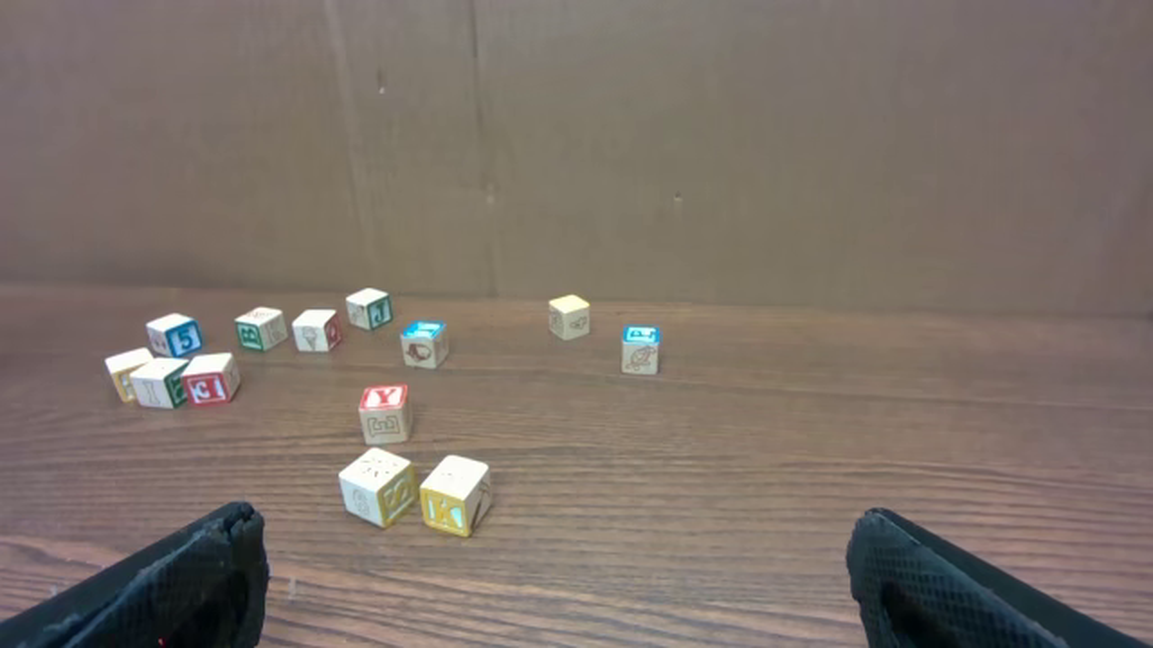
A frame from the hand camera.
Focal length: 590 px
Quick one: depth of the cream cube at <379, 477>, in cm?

Approx. 34 cm.

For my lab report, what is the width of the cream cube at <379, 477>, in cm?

Approx. 4 cm.

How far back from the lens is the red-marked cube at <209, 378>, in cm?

Approx. 45 cm.

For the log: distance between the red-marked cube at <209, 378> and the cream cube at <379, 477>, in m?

Approx. 0.21 m.

